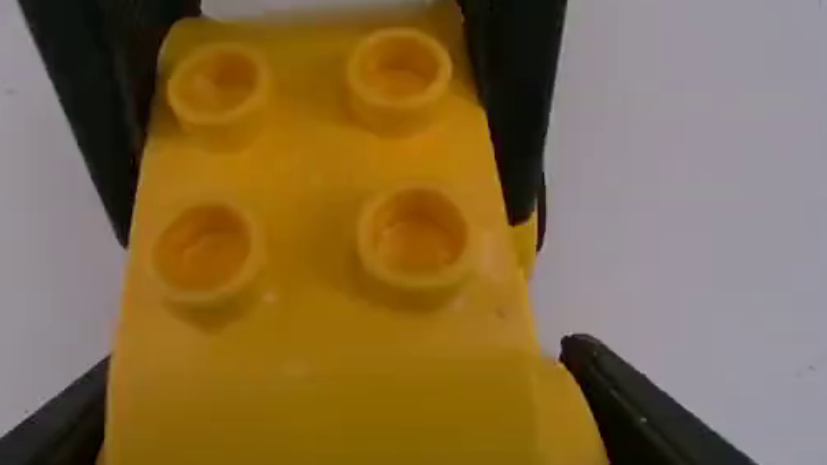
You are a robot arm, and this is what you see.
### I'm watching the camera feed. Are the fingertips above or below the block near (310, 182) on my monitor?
Below.

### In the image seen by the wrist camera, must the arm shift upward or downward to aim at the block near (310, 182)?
Up.

